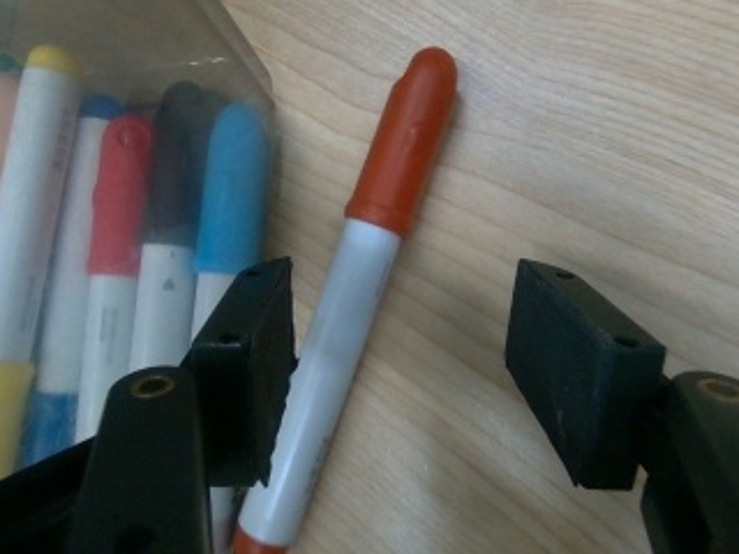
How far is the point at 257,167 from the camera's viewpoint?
134mm

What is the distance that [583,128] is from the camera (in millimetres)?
125

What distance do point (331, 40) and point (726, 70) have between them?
3.97 inches

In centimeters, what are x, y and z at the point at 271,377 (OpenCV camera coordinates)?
(-1.6, 1.6, 8.1)

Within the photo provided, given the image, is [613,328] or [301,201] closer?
[613,328]

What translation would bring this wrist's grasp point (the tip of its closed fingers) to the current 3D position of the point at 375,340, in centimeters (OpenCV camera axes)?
(-0.4, 1.0, 2.0)

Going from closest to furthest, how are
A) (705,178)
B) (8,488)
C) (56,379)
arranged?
(8,488)
(705,178)
(56,379)

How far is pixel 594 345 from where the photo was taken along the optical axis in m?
0.072

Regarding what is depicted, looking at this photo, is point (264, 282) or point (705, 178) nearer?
point (264, 282)

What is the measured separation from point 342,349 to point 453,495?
0.146 ft

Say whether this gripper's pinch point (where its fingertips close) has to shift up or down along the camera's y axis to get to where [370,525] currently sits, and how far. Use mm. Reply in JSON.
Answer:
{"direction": "down", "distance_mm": 57}

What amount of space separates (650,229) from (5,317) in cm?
16.4

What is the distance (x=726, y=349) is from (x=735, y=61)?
66mm

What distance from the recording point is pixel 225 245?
12.9 centimetres

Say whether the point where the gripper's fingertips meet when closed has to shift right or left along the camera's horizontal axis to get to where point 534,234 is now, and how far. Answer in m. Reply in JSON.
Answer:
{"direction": "right", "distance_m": 0.036}

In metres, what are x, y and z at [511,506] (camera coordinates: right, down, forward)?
(0.033, 0.054, 0.119)

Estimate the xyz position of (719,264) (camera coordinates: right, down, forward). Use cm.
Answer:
(7.7, -0.3, 11.3)

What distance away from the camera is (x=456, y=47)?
0.136 meters

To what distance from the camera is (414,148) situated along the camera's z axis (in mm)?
123

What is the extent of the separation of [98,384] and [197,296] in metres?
0.037

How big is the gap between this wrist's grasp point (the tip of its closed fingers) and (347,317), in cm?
1.6

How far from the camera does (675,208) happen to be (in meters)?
0.117

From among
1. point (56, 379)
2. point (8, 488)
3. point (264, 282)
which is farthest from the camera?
point (56, 379)

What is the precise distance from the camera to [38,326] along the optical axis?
13.6cm

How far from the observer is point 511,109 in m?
0.130
